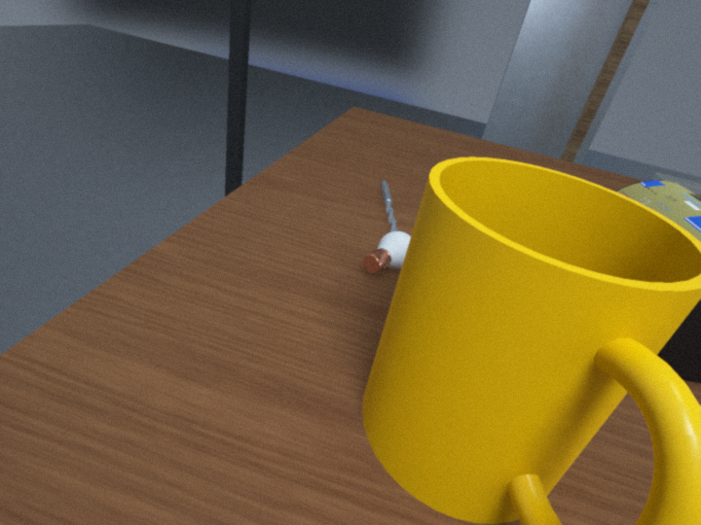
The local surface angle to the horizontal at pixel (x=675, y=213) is 30 degrees.
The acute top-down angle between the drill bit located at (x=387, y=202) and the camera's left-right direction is 88 degrees.
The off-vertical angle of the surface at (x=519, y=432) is 0 degrees.
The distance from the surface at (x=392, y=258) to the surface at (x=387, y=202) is 10 centimeters.
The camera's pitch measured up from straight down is 58 degrees.
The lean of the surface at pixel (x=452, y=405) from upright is 0 degrees.
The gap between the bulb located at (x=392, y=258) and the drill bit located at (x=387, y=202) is 3 centimeters.
